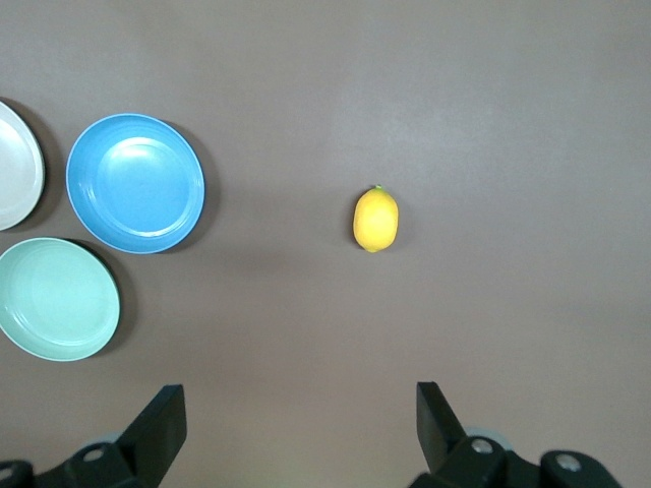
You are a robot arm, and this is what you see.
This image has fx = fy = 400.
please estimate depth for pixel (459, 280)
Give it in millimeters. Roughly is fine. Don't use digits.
five hundred ninety-seven millimetres
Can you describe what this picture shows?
A robot gripper's two black fingers reach in at the bottom over a plain grey-brown surface with a yellow lemon and three round plates in white, blue and mint green.
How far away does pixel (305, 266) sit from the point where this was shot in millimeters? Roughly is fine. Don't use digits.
five hundred ninety-nine millimetres
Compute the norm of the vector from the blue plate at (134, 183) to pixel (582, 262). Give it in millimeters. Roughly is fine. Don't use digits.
six hundred seventy-four millimetres
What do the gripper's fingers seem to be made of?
They look like black plastic or metal, with metal screws.
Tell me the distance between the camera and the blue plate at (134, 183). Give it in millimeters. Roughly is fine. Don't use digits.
five hundred seventy millimetres
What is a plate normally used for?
It is used for holding or serving food.
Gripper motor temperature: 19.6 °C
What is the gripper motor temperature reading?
19.6 °C
